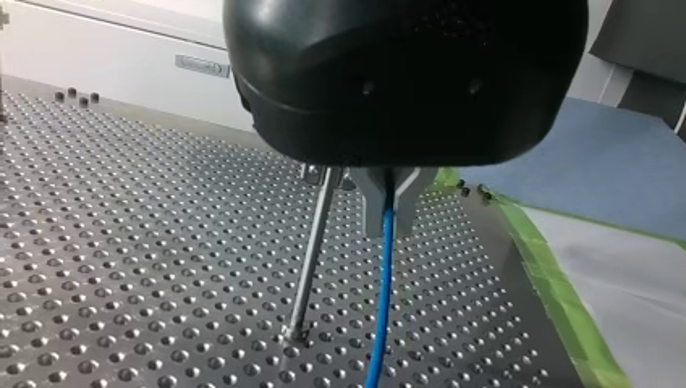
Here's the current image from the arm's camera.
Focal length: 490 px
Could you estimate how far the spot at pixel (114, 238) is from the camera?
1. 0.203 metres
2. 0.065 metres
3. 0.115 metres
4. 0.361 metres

4. 0.361 metres

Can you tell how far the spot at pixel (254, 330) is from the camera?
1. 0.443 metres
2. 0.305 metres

2. 0.305 metres

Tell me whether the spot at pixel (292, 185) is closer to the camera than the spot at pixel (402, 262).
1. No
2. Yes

1. No

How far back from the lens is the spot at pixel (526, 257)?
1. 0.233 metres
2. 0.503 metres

2. 0.503 metres

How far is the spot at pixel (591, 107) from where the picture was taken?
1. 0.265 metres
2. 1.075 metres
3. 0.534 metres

2. 1.075 metres

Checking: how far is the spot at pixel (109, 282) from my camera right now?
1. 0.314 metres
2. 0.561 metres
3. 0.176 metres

1. 0.314 metres

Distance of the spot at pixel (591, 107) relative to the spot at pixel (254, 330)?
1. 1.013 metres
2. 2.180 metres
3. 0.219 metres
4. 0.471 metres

1. 1.013 metres

